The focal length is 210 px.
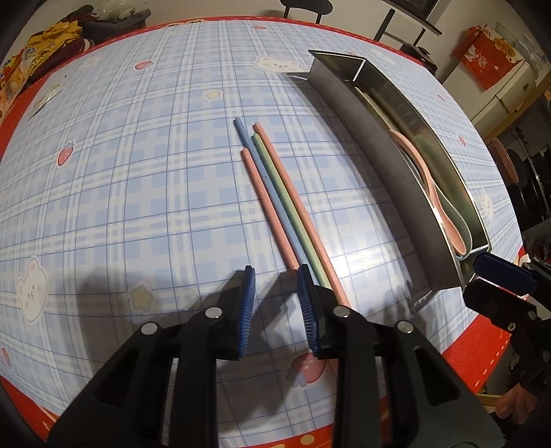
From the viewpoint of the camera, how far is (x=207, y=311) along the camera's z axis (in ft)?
0.26

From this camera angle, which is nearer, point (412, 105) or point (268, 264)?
point (268, 264)

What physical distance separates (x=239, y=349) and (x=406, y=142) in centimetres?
21.9

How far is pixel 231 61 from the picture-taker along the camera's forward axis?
21.0 centimetres

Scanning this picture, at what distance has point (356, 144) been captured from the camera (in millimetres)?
190

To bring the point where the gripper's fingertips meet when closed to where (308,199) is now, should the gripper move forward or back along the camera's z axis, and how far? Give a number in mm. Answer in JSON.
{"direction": "forward", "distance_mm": 27}

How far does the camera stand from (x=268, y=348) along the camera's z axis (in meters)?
0.12

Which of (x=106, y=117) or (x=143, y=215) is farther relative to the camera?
(x=106, y=117)

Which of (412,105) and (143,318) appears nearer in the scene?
(143,318)

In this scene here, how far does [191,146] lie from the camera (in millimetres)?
155

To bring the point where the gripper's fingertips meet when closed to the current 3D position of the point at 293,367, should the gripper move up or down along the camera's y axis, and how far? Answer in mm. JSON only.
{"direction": "down", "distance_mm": 61}

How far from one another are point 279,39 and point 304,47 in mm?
46

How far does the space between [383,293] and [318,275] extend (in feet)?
0.19

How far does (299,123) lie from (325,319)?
170 mm

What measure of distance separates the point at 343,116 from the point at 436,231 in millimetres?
141

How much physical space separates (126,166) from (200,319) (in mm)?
141

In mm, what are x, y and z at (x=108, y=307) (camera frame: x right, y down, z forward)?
(-114, 59, 102)

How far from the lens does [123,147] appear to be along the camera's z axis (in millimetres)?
144

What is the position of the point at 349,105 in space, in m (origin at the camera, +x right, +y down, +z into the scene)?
(0.071, -0.112, 0.175)

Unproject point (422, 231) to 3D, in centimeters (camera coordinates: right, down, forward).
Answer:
(12.4, 0.8, 14.8)

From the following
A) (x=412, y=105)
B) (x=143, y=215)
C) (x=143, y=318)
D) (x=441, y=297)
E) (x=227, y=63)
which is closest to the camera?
(x=143, y=318)

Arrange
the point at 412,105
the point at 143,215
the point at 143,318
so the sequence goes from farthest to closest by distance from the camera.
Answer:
the point at 412,105 > the point at 143,215 > the point at 143,318

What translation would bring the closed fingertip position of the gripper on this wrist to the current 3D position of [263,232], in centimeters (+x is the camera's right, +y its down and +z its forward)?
(-0.8, -2.7, 1.2)

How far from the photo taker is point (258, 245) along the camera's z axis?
139mm

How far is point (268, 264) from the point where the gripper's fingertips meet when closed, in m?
0.009

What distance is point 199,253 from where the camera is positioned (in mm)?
129

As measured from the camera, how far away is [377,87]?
0.21m
